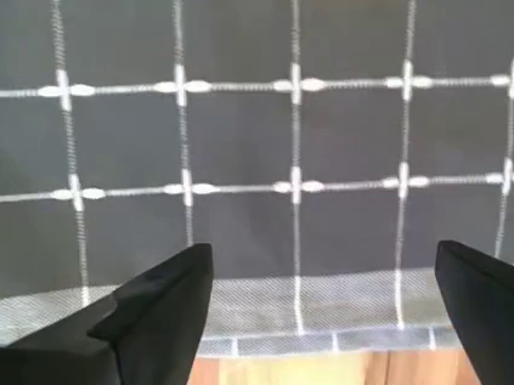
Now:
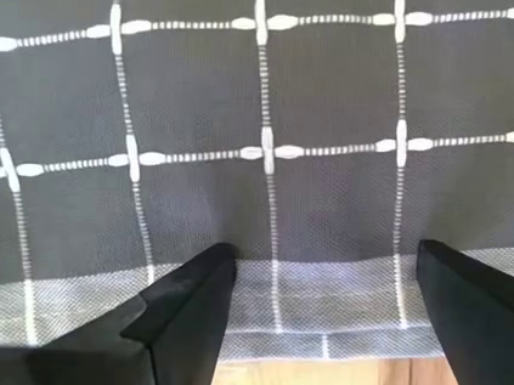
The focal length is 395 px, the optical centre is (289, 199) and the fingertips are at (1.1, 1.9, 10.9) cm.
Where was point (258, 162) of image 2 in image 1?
[287, 194]
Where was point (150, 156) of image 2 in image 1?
[201, 186]
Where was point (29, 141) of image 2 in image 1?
[97, 170]
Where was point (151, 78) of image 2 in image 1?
[207, 126]
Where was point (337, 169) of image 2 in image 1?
[351, 201]
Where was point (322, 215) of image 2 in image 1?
[338, 238]
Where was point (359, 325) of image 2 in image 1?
[364, 325]
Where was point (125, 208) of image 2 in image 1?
[177, 229]
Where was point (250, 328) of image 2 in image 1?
[276, 332]
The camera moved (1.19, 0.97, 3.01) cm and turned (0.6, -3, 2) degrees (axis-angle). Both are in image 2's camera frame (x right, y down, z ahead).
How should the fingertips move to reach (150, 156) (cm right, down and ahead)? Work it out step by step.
Same point in image 1: (201, 186)
Lens distortion: small
With the camera's turn undone = (201, 186) rotated by (-0.6, 3, -2) degrees = (222, 193)
Disparity in x = 222 - 150 = 72 px
Pixels from centre = 222 - 289 = -67 px
Depth = (focal length * move right - pixels from centre * move ahead) / disparity = (395 * 1.19 - (-67) * 3.01) / 72 = (470.05 - (-201.67)) / 72 = 671.72 / 72 = 9.3 cm
Right of the camera = (x - centre x) * depth / focal length = (150 - 289) * 9.3 / 395 = -3.3 cm
Down from the camera = (y - centre y) * depth / focal length = (156 - 199) * 9.3 / 395 = -1.0 cm
From the fingertips = (right, down, depth) - fingertips = (-3.3, -1.0, 9.3) - (1.1, 1.9, 10.9) = (-4.4, -2.9, -1.6) cm
If I closed now, would that point be between the fingertips? no
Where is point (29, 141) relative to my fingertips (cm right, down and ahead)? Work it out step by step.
Same point in image 1: (97, 170)
Lens distortion: small
With the camera's turn undone = (97, 170) rotated by (-0.6, 3, -2) degrees = (121, 181)
Disparity in x = 121 - 29 = 92 px
Pixels from centre = 121 - 289 = -168 px
Depth = (focal length * move right - pixels from centre * move ahead) / disparity = (395 * 1.19 - (-168) * 3.01) / 92 = (470.05 - (-505.68)) / 92 = 975.73 / 92 = 10.6 cm
Right of the camera = (x - centre x) * depth / focal length = (29 - 289) * 10.6 / 395 = -7.0 cm
Down from the camera = (y - centre y) * depth / focal length = (141 - 199) * 10.6 / 395 = -1.6 cm
From the fingertips = (right, down, depth) - fingertips = (-7.0, -1.6, 10.6) - (1.1, 1.9, 10.9) = (-8.1, -3.5, -0.3) cm
If I closed now, would that point be between the fingertips? no
